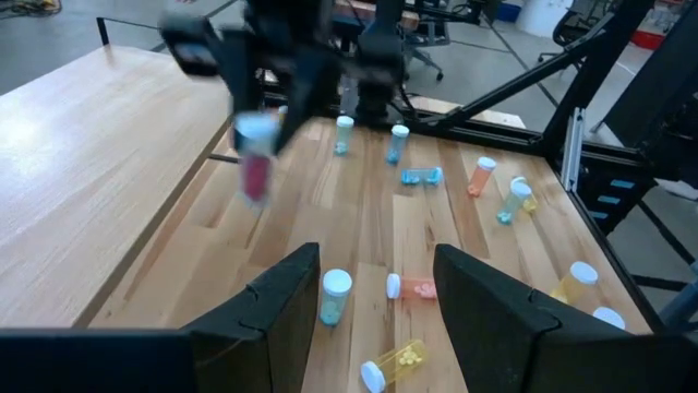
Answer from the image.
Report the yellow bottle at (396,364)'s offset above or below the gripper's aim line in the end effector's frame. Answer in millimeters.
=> Down 209 millimeters
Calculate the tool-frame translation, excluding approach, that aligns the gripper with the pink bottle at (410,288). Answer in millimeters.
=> Right 57 millimeters; down 181 millimeters
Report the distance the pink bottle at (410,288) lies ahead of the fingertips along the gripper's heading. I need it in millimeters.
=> 253 millimeters
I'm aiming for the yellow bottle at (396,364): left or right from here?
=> Right
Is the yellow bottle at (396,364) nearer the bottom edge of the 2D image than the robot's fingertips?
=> Yes
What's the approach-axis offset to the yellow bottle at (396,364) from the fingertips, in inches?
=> 6.6 inches
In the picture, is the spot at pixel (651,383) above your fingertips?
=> No
